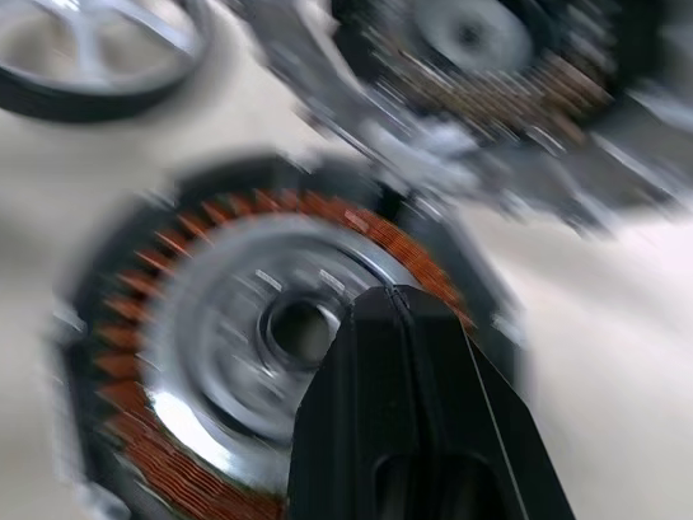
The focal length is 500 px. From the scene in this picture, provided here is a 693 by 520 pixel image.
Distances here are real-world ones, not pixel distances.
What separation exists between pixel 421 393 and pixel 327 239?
61 mm

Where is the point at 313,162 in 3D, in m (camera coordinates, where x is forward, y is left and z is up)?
(0.127, 0.008, 0.025)

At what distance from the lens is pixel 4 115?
0.15 meters

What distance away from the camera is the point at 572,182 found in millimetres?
91

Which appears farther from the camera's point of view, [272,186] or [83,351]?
[272,186]

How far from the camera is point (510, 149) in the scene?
9.6cm

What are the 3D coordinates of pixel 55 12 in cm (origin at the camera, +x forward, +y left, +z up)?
(14.3, 8.7, 7.4)

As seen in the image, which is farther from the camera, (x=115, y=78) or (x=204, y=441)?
(x=115, y=78)

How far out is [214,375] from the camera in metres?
0.10

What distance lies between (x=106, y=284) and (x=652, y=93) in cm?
10.3

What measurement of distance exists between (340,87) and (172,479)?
8.4 cm

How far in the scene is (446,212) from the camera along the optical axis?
0.406 ft

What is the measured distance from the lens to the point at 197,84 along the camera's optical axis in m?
0.17

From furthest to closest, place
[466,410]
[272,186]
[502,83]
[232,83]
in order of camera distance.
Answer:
1. [232,83]
2. [272,186]
3. [502,83]
4. [466,410]

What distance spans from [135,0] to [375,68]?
10.8 centimetres

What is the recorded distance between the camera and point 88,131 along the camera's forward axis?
0.507 ft

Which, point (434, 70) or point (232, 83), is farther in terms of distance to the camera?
point (232, 83)

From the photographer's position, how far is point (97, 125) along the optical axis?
156 millimetres

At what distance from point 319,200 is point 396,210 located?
0.02m

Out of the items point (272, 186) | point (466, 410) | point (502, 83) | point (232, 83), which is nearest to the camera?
point (466, 410)

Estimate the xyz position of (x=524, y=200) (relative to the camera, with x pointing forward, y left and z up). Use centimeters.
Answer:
(10.2, -3.6, 1.2)

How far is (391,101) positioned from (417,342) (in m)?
0.06

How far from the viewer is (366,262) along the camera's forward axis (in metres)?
0.12
